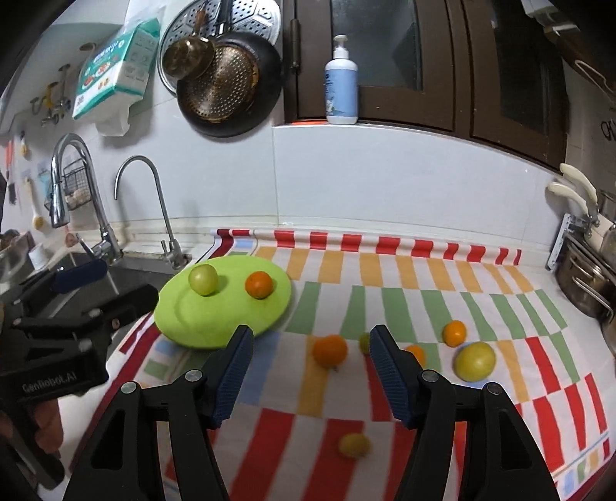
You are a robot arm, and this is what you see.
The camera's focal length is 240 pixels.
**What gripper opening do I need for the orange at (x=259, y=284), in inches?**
1.6

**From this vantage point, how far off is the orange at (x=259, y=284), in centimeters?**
33.9

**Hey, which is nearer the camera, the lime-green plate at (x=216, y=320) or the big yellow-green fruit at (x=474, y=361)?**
big yellow-green fruit

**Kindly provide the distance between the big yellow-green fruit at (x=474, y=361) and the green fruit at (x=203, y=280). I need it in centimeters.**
38.4

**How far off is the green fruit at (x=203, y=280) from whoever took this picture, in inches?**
13.4

